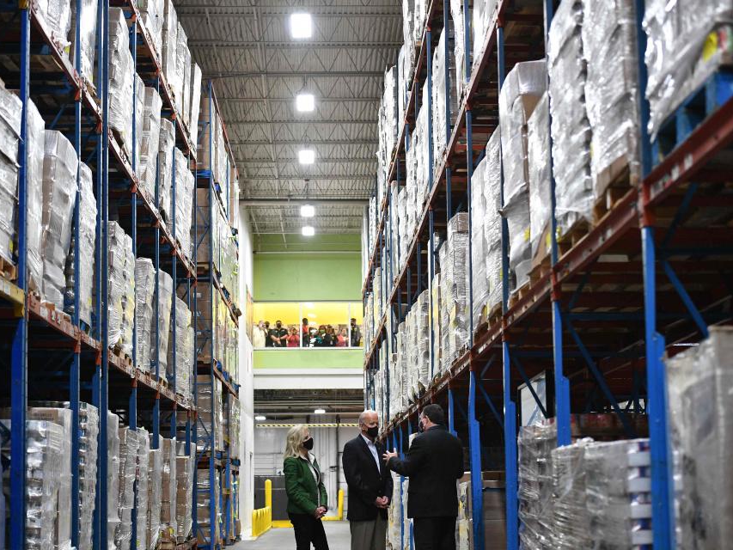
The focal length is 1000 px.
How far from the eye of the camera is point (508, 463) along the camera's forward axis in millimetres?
7625

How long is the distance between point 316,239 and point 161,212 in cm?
2198

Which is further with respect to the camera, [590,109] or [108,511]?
[108,511]

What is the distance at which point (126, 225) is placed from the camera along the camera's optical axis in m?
12.7

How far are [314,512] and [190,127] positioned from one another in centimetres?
757

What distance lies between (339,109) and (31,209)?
56.3 ft

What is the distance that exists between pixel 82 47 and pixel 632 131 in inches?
214

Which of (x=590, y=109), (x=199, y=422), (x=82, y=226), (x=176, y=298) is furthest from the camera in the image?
(x=199, y=422)

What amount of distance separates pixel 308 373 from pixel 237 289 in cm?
988

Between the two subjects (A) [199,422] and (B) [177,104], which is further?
(A) [199,422]

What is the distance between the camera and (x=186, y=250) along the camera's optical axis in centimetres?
1441

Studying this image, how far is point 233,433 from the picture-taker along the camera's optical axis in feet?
71.5

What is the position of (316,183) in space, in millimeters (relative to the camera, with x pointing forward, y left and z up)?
(28948, 1436, 2637)

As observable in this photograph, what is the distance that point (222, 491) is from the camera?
20426 millimetres

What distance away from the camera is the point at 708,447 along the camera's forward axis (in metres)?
3.47

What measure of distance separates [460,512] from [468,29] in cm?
429

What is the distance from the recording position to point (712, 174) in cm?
411

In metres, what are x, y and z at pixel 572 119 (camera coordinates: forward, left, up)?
(5.36, -1.10, 0.83)

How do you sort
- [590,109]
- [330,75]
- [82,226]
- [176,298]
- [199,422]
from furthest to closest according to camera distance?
[330,75], [199,422], [176,298], [82,226], [590,109]

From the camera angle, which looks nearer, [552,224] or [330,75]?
[552,224]

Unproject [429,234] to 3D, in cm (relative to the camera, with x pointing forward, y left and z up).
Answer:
(1200, -75, 49)

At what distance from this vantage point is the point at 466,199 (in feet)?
36.6

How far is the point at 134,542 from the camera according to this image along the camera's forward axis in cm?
1030
